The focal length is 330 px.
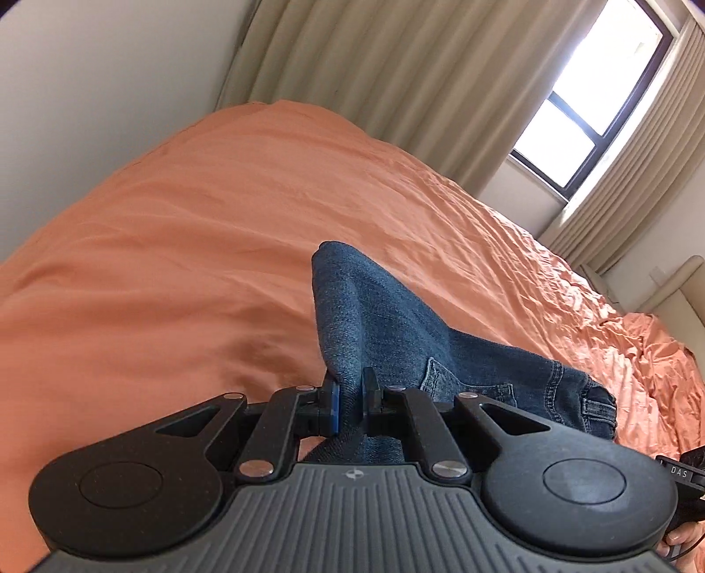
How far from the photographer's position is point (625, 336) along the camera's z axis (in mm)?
1004

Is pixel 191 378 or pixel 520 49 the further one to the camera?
pixel 520 49

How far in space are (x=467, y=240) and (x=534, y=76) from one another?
1.130m

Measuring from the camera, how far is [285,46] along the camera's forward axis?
1.194 meters

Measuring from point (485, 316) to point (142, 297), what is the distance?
1.698 ft

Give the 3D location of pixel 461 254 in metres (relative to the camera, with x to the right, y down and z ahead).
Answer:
(0.221, -0.090, 0.675)

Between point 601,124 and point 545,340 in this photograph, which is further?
point 601,124

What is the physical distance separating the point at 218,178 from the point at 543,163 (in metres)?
1.961

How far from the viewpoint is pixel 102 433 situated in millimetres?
172

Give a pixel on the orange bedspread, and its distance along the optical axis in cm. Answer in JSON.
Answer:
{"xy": [176, 265], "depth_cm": 30.4}

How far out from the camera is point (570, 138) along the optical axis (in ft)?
5.035

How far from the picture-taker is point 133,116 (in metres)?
0.773

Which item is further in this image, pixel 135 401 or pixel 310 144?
pixel 310 144

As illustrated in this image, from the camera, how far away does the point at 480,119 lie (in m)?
1.346

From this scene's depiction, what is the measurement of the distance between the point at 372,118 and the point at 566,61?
1.040 m

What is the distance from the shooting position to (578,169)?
1.633 m

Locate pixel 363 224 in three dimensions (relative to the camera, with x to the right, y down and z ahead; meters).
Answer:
(0.012, -0.118, 0.535)

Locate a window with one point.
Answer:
[586, 110]

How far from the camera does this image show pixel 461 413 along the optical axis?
0.291ft
